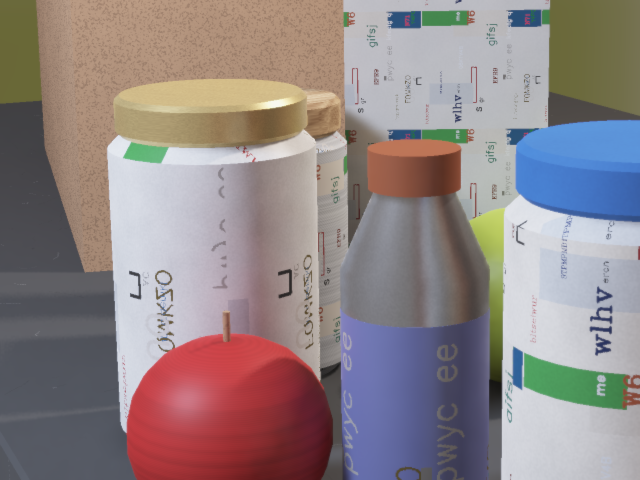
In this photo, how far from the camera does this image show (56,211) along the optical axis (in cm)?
103.0

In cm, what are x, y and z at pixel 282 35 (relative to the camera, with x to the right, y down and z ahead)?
(-2.0, -11.0, 87.7)

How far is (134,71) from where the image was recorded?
864mm

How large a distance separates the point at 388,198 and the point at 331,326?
191 mm

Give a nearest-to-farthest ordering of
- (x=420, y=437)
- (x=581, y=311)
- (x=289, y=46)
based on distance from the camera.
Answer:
(x=581, y=311) → (x=420, y=437) → (x=289, y=46)

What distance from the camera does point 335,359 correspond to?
702 millimetres

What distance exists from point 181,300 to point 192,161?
52 mm

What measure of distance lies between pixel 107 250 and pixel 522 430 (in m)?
0.48

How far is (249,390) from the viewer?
52.1 centimetres

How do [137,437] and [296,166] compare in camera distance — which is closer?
[137,437]

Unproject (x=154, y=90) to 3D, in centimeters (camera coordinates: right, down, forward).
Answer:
(-6.3, -5.7, 61.6)

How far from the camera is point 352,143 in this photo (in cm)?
72.3

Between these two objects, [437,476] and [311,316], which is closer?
[437,476]

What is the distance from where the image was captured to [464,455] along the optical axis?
524 mm

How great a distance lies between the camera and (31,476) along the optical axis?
600 mm

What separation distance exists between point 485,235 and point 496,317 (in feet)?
0.12

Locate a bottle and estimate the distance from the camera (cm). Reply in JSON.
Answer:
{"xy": [415, 324], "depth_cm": 50.8}

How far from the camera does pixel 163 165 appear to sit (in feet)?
1.90
